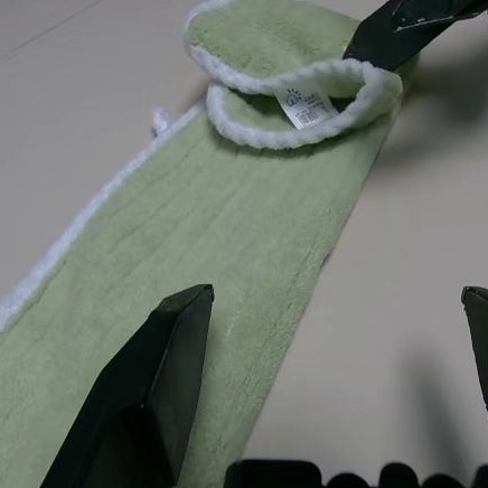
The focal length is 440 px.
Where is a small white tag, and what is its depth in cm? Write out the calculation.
Position in the image: (308, 106)
Opposite edges: (296, 83), (316, 123)
Size in the image = sqrt((316 - 296)**2 + (123 - 83)**2) = 45 px
True size ~ 2.4 cm
Depth = focal length * true size / size in the image = 440 * 2.4 / 45 = 23.5 cm
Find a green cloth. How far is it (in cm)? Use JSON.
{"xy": [245, 221], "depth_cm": 21.3}
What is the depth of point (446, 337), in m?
0.171
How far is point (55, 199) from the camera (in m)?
0.252
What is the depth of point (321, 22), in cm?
27.2
